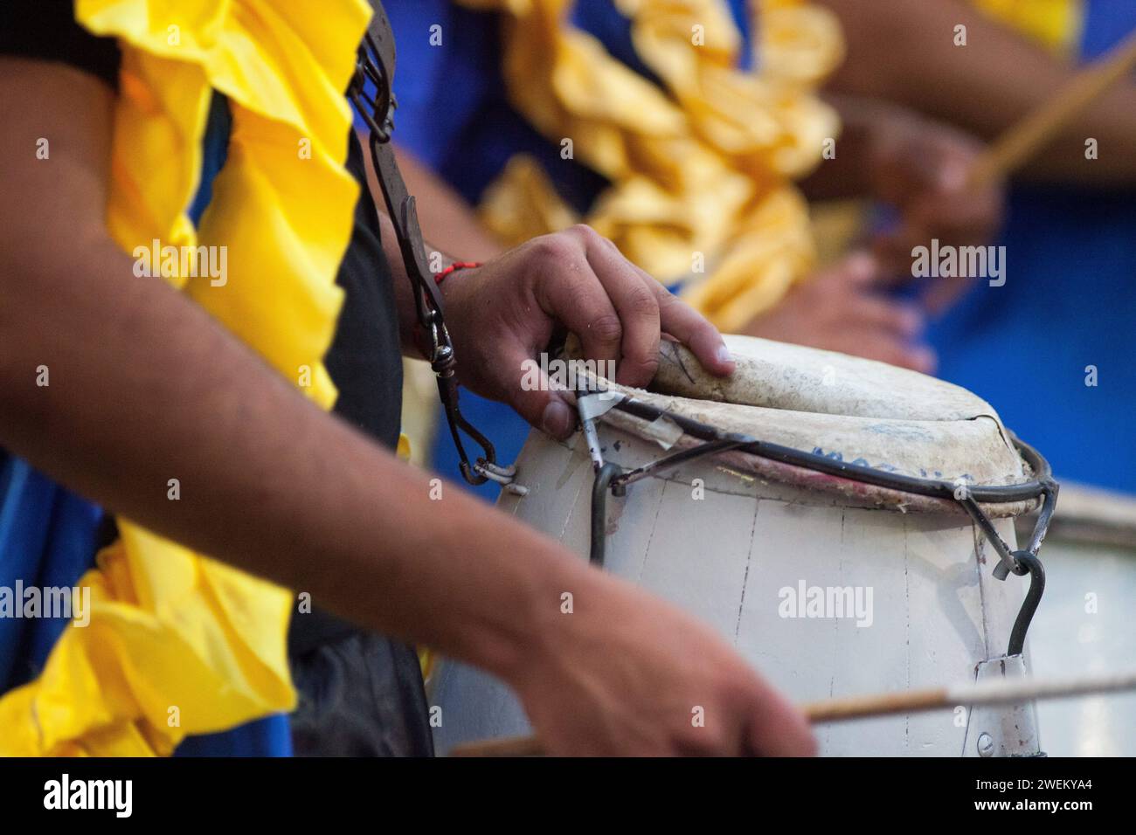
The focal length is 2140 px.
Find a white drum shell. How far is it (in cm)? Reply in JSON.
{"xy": [754, 581], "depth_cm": 116.7}
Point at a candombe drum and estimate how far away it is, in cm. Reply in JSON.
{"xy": [805, 536], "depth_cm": 117.5}
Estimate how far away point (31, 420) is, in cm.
94.6
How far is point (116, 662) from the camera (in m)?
1.090
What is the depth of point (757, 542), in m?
1.172
